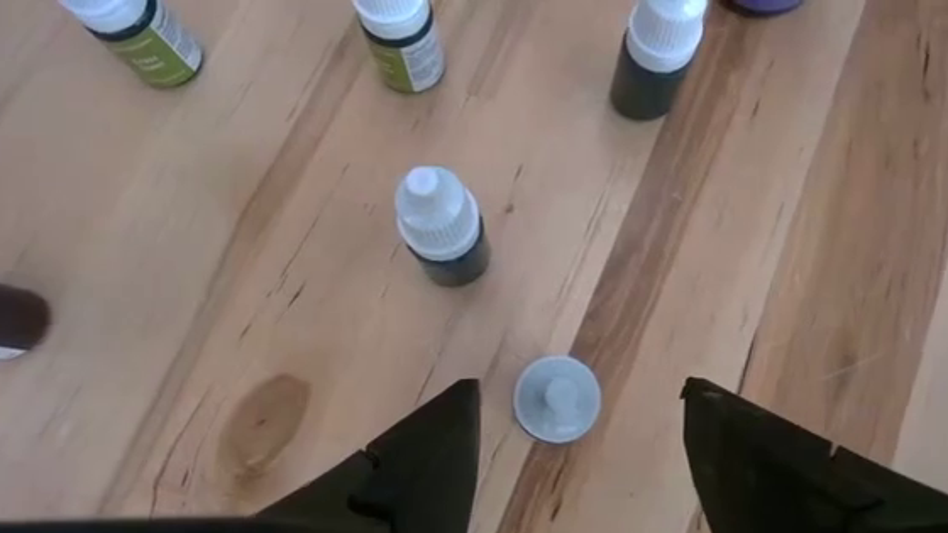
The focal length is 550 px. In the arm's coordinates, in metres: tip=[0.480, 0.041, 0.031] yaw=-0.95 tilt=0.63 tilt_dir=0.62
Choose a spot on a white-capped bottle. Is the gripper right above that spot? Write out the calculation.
White-capped bottle: pixel (557, 400)
Where the gripper would land: (588, 398)
Error right in the image ≈ -0.006 m
Error up in the image ≈ -0.002 m
Image right, in the arm's axes = (cos(yaw), sin(yaw)) = (cos(-0.95), sin(-0.95)) = (0.582, -0.813)
Image up, in the arm's axes = (-sin(yaw), cos(yaw)) = (0.813, 0.582)
Move = error right · image right + error up · image up = -0.006 · (0.582, -0.813) + (-0.002) · (0.813, 0.582) = (-0.005, 0.004) m
Goal = tip + move = (0.480, 0.041) + (-0.005, 0.004) = (0.475, 0.045) m
Length of the move = √((-0.005)² + 0.004²) = 0.006 m
Lined up (within 0.02 m)? 0.006 < 0.02, so yes
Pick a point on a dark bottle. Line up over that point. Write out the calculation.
Dark bottle: pixel (442, 220)
Where the gripper would land: (588, 398)
Error right in the image ≈ -0.029 m
Error up in the image ≈ 0.034 m
Image right, in the arm's axes = (cos(yaw), sin(yaw)) = (cos(-0.95), sin(-0.95)) = (0.582, -0.813)
Image up, in the arm's axes = (-sin(yaw), cos(yaw)) = (0.813, 0.582)
Move = error right · image right + error up · image up = -0.029 · (0.582, -0.813) + 0.034 · (0.813, 0.582) = (0.011, 0.043) m
Goal = tip + move = (0.480, 0.041) + (0.011, 0.043) = (0.491, 0.084) m
Length of the move = √(0.011² + 0.043²) = 0.044 m
Lined up before the move (within 0.02 m)? 0.044 ≥ 0.02, so no
